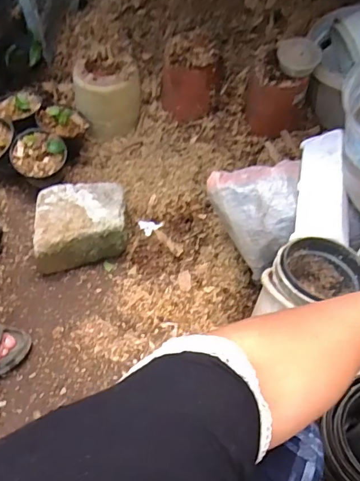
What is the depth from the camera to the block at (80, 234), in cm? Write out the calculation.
Opposite edges: (33, 229), (126, 229)
Real size parallel to the image plane ≈ 21.5 cm
Size in the image = 126 - 33 = 93 px
Focal length ≈ 430 px
Distance = focal length · real size / size in the image = 430 · 21.5 / 93 = 99.4 cm
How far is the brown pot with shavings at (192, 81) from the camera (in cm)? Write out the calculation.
Opposite edges: (197, 28), (186, 123)
Real size parallel to the image plane ≈ 23.5 cm
Size in the image = √((197 - 186)² + (123 - 28)²) = 96 px
Distance = focal length · real size / size in the image = 430 · 23.5 / 96 = 105.3 cm
